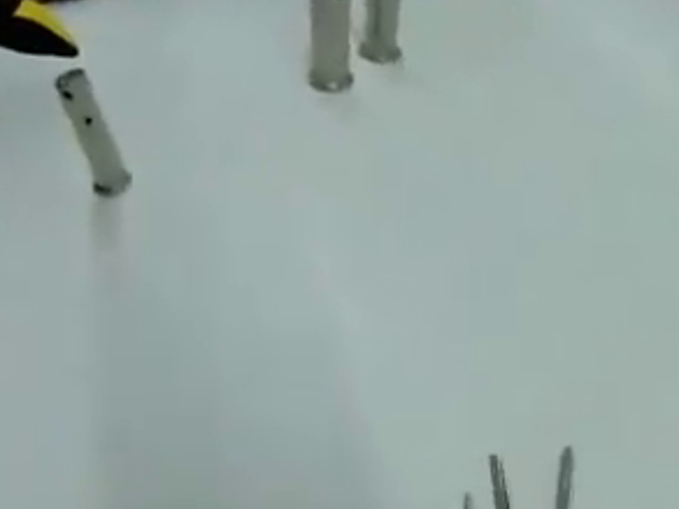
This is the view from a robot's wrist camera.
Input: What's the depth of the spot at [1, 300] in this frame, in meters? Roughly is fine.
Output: I'd say 0.17 meters.
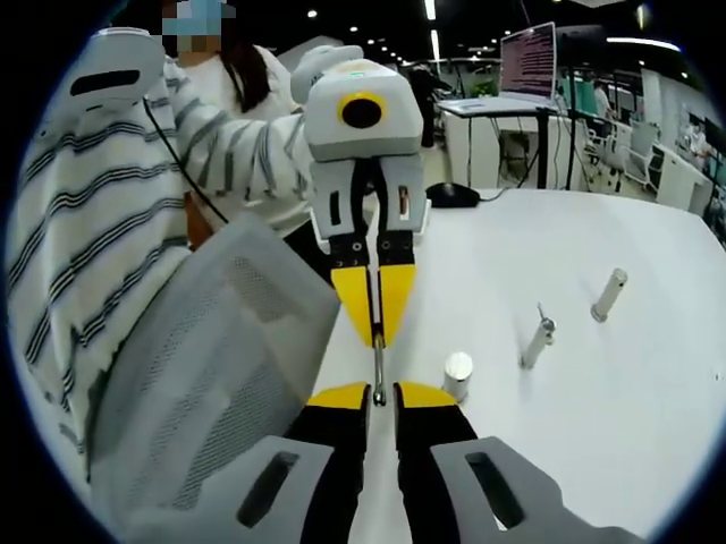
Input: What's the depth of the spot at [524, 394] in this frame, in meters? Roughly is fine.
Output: I'd say 0.16 meters.
